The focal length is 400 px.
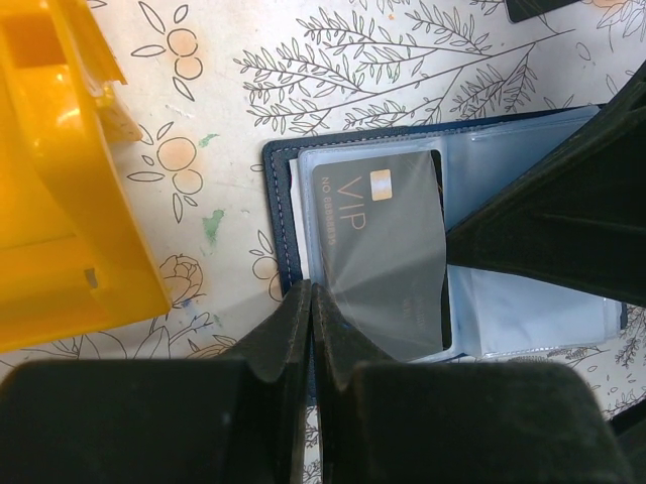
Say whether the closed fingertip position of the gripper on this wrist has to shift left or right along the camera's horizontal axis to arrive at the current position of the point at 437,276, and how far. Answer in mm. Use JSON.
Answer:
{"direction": "right", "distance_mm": 52}

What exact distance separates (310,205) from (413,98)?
0.202ft

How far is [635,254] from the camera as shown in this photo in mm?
124

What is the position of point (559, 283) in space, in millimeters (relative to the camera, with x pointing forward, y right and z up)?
(138, 86, -14)

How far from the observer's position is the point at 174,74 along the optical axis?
0.429 ft

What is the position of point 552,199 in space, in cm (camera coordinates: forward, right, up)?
(13.2, 8.0, 1.6)

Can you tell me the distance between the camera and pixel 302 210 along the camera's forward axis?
0.148 m

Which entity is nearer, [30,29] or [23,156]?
[30,29]

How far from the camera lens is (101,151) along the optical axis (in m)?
0.061

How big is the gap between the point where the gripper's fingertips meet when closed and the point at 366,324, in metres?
0.028

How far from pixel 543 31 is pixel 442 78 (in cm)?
5.7

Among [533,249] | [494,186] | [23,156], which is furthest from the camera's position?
[494,186]

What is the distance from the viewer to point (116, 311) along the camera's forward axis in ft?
0.326

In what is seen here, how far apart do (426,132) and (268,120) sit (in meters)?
0.064

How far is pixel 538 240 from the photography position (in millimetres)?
139

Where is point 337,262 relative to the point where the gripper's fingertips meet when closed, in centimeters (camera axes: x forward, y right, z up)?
(0.3, 1.0, 1.1)

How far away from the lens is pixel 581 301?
0.173 metres

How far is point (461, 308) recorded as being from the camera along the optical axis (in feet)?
0.557

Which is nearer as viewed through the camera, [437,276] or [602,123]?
[602,123]

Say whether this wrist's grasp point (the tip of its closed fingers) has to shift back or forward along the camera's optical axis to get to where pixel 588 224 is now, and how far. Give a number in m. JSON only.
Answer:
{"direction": "back", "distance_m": 0.022}

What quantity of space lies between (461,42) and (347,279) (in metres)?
0.109

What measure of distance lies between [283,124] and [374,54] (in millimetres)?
46

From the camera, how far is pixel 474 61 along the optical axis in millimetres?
165

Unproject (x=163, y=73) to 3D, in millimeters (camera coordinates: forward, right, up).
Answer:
(130, -50, 57)

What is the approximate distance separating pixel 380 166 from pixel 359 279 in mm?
44

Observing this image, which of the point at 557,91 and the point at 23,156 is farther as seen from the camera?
the point at 557,91

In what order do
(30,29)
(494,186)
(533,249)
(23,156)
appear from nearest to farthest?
(30,29)
(23,156)
(533,249)
(494,186)
